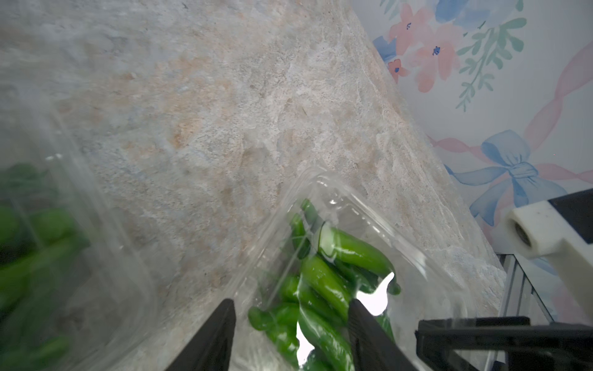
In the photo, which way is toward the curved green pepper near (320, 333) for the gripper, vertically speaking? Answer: down
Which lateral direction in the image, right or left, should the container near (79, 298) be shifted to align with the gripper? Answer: right
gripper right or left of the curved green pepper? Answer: left
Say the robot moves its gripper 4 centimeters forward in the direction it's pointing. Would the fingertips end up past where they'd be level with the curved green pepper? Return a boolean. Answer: true
